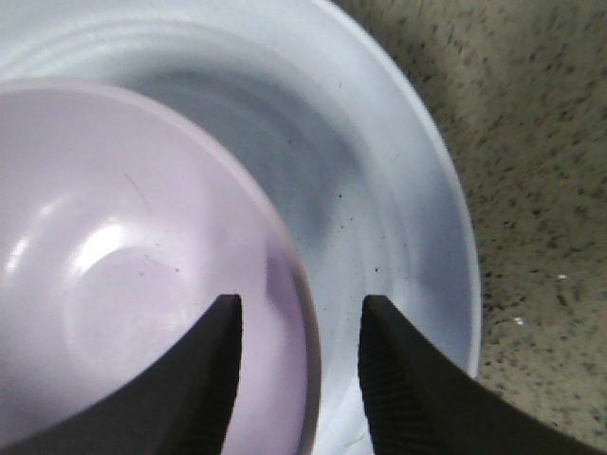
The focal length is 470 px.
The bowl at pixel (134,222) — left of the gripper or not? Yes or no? Yes
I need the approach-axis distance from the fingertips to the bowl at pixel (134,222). Approximately 4.6 centimeters.
